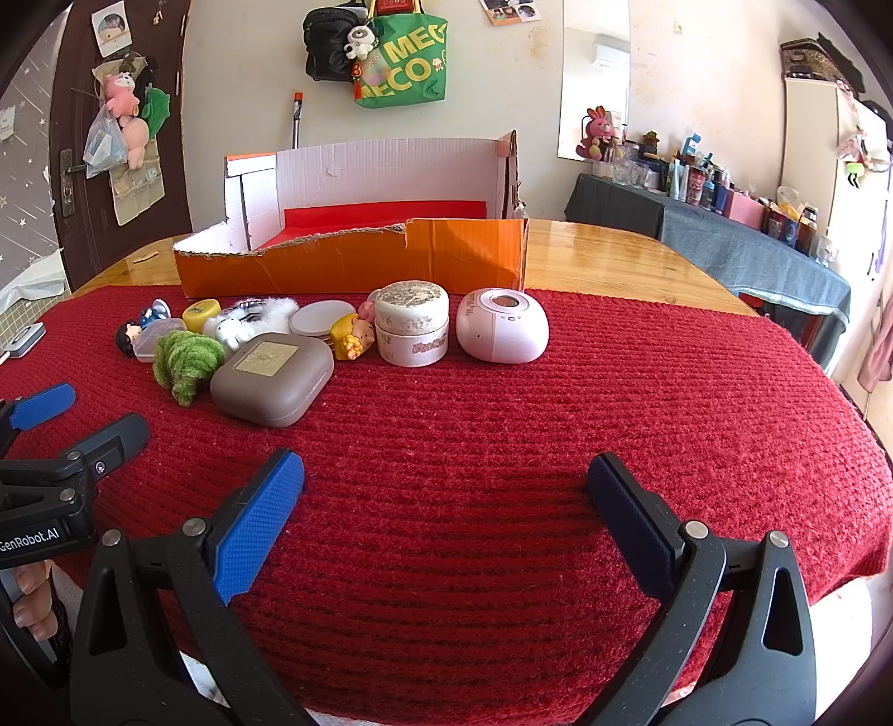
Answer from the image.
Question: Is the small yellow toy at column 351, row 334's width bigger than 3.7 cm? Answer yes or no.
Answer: No.

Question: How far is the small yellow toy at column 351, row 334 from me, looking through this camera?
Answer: About 15.7 cm.

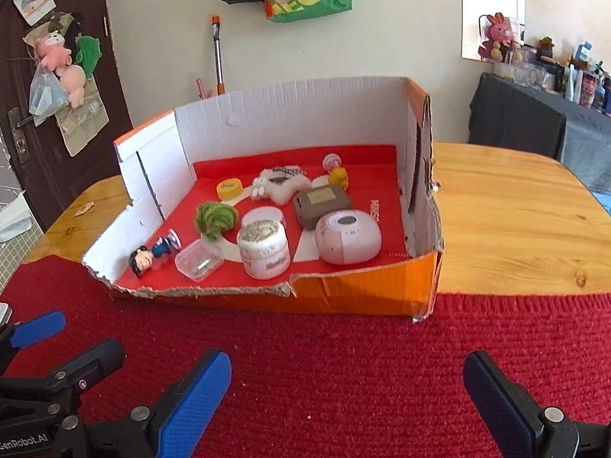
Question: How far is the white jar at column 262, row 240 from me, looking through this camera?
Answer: About 18.4 cm.

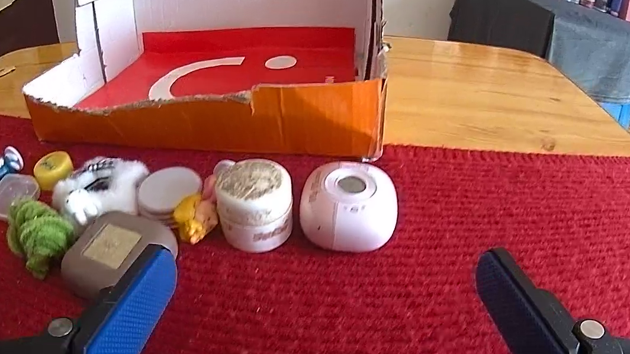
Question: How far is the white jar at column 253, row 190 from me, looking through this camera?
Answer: About 15.5 cm.

